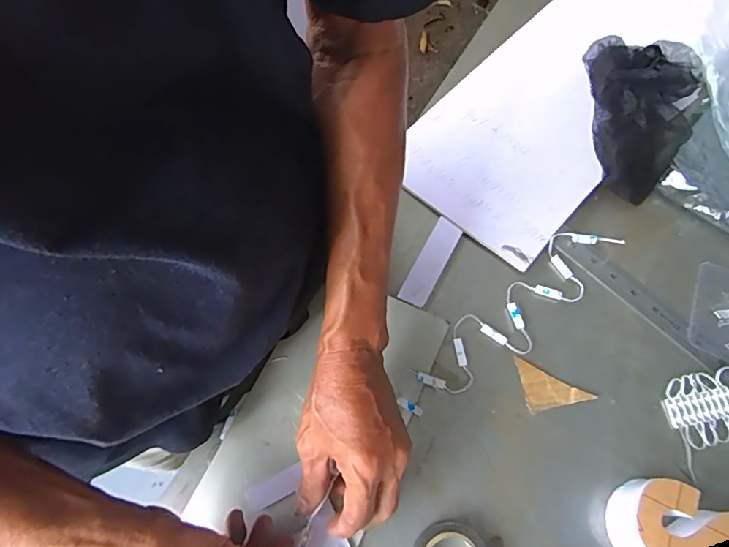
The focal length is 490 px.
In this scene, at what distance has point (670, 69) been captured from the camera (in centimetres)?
55.2

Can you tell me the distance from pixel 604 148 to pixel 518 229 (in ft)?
0.433

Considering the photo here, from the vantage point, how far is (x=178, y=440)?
405 mm

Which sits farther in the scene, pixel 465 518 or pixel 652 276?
pixel 652 276

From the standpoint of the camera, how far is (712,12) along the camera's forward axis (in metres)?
0.574

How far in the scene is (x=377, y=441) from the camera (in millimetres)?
337

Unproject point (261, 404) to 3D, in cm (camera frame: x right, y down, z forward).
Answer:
(-9.0, 11.6, 44.0)

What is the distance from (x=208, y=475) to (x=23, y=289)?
24.1cm

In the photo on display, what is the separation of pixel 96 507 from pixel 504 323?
13.74 inches

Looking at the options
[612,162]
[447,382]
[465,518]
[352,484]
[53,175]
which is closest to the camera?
[53,175]

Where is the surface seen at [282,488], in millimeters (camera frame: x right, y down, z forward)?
(-66, 177, 408)

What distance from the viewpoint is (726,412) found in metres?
0.422

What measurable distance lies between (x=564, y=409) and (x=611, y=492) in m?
0.077

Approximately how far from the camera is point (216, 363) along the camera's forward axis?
0.324 metres

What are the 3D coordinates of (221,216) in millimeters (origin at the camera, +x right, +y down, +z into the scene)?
(-76, -30, 267)

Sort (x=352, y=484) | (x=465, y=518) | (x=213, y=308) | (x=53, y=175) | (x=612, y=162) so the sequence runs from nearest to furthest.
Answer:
(x=53, y=175), (x=213, y=308), (x=352, y=484), (x=465, y=518), (x=612, y=162)

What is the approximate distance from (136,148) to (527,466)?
382mm

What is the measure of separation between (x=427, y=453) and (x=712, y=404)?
10.56 inches

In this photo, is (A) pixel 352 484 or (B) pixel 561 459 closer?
(A) pixel 352 484

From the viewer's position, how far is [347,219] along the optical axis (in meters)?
0.357

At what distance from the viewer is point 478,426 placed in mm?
429

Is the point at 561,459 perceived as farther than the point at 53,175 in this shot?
Yes

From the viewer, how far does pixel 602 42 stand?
542 millimetres
